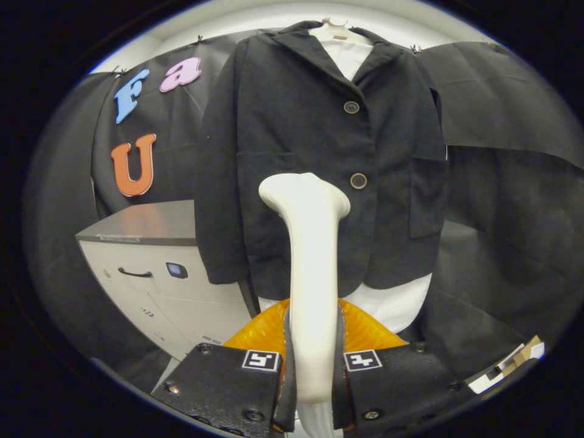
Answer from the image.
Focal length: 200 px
Estimate depth: the spot at (199, 286). [mm]
Answer: About 321 mm from the camera.
Guess how far the spot at (441, 178) is from the lens. [mm]
Answer: Estimated at 245 mm.
Hey, which is nearer the camera, the spot at (467, 238) or the spot at (205, 196)?
Answer: The spot at (205, 196) is nearer the lens.
Depth of the spot at (152, 199) from the viewer (mm)?
Answer: The camera is 661 mm from the spot at (152, 199).
Work out how far the spot at (244, 163) is from the camera's viewpoint. [mm]
Answer: 235 mm from the camera.
